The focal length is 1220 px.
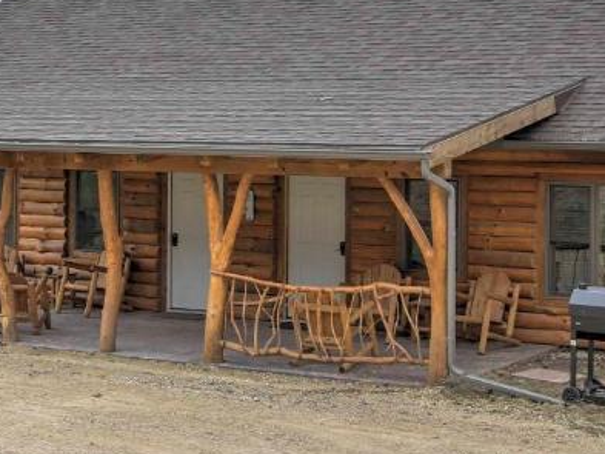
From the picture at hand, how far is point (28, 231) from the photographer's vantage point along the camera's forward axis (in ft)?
50.8

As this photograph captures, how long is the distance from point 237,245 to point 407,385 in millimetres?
4055

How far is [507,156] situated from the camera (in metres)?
12.1

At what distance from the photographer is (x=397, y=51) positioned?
45.2 ft

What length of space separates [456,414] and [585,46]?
532 centimetres

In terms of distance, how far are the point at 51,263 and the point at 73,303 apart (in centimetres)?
74

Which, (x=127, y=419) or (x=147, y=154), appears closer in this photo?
(x=127, y=419)

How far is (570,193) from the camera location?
1210 cm

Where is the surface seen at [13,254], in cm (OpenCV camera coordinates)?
(-349, 32, 1510)

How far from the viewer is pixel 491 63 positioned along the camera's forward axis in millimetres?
13103

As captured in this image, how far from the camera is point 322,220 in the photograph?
44.9 feet

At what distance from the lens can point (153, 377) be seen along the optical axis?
11081 mm

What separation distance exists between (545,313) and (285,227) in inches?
127

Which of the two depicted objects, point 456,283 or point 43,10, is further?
point 43,10

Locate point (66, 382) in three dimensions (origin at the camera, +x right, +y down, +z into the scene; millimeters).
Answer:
(-2033, 1333, 10902)

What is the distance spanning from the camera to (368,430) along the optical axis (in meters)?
9.02

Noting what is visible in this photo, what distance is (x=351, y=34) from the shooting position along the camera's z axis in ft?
47.8

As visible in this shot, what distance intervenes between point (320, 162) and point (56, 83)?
201 inches

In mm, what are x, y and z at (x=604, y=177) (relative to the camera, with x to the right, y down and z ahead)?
(2950, -477, 11735)

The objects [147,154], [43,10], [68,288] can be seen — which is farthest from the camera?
[43,10]

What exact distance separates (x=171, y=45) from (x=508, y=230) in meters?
5.47

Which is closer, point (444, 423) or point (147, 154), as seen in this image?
point (444, 423)

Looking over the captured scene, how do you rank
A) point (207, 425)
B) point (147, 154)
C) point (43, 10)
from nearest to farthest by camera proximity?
point (207, 425) → point (147, 154) → point (43, 10)
